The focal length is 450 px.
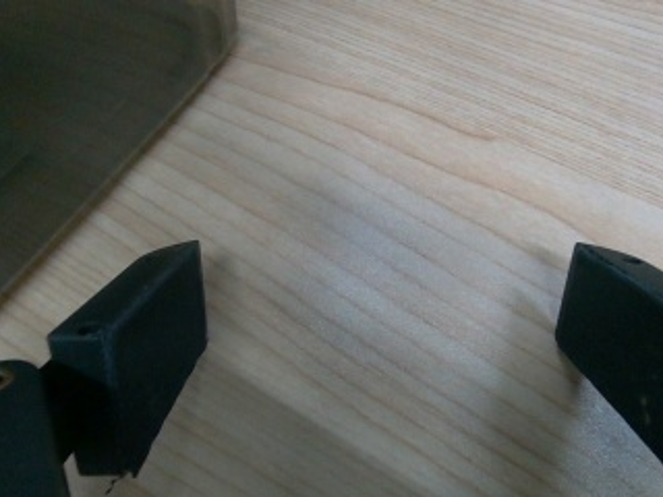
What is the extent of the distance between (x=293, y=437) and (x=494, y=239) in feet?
0.218

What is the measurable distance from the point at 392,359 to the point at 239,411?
0.034 m

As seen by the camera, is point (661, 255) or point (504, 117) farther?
point (504, 117)

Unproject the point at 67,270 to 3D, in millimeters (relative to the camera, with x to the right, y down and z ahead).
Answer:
(-64, 5, 109)

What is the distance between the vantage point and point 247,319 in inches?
4.06

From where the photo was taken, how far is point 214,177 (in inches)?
4.80

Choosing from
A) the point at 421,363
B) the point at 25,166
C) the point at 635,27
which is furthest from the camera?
the point at 635,27

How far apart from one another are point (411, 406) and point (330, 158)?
67 millimetres

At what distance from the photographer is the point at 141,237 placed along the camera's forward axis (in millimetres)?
113

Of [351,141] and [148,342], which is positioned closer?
[148,342]

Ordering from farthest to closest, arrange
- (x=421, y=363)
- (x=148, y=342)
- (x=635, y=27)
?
(x=635, y=27) > (x=421, y=363) > (x=148, y=342)

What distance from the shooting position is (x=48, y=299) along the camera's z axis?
106 millimetres

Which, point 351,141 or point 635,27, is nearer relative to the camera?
point 351,141

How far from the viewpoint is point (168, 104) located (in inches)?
5.22

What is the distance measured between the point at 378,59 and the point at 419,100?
0.022 metres

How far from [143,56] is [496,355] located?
134 mm

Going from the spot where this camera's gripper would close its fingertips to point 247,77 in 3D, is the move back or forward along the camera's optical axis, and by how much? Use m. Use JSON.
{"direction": "forward", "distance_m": 0.027}

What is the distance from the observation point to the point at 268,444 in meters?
0.091

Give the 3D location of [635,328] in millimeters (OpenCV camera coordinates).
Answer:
(48, 13, 70)

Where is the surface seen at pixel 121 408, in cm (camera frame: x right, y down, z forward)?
(-2.9, 2.2, 6.2)

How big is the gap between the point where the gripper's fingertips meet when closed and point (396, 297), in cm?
1.0

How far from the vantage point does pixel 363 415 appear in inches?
3.66

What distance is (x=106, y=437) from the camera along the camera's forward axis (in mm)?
63

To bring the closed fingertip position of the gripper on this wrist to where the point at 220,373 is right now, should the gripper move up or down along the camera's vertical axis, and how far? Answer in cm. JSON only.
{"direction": "down", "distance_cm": 2.1}

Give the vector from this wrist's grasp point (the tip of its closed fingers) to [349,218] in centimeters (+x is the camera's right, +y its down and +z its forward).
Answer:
(-0.6, -1.4, 0.3)

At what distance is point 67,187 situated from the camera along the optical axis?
120 mm
